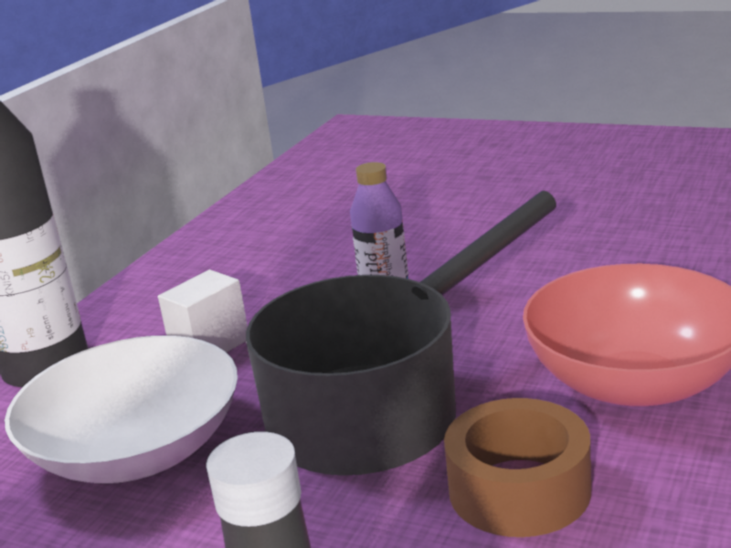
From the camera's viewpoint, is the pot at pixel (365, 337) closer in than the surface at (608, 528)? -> No.
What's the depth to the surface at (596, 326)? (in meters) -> 0.978 metres.
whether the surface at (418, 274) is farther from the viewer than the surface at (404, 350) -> Yes.
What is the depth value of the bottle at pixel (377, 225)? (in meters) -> 1.051 metres.
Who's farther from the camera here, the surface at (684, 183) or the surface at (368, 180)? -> The surface at (684, 183).
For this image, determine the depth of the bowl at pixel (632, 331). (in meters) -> 0.975 metres.
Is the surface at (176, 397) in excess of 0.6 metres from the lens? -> Yes.
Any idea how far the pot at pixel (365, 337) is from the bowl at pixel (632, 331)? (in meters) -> 0.245 metres.
